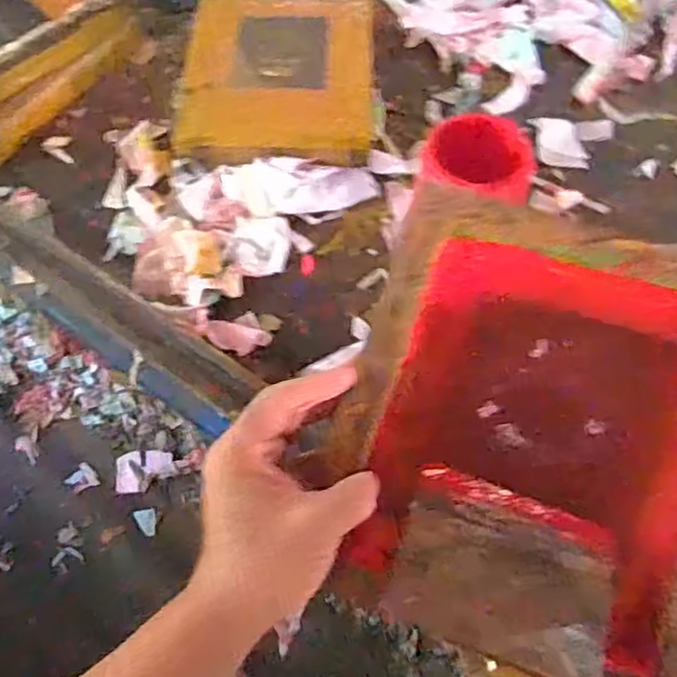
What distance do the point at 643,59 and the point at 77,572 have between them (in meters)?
1.525

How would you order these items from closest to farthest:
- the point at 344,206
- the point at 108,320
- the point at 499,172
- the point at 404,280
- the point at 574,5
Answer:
1. the point at 404,280
2. the point at 499,172
3. the point at 108,320
4. the point at 344,206
5. the point at 574,5

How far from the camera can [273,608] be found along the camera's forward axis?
0.394 metres

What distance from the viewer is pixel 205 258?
0.737 meters

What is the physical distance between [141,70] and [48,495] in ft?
3.846

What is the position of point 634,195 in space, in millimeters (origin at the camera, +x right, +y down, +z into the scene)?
(331, -161, 793)

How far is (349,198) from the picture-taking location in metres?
0.780

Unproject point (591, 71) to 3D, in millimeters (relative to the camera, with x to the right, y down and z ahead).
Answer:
(311, -331, 871)

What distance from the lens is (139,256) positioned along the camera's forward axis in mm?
736

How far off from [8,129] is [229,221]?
28.7 centimetres

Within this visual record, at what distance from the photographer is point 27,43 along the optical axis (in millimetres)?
781

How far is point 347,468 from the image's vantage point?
1.360 ft

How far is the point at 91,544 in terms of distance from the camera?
1.608m

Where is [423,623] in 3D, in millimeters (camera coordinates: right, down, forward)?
(46, 159, 388)

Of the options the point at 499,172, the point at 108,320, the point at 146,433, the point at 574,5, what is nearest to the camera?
the point at 499,172

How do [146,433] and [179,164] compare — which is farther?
[146,433]

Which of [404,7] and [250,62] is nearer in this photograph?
[250,62]

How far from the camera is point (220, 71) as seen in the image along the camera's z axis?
0.808m

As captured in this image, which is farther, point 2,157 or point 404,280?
point 2,157

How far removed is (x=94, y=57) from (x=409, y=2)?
16.45 inches

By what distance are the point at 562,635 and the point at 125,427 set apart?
1.467 meters

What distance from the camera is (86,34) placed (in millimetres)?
815

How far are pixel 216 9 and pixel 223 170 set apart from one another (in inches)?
9.76
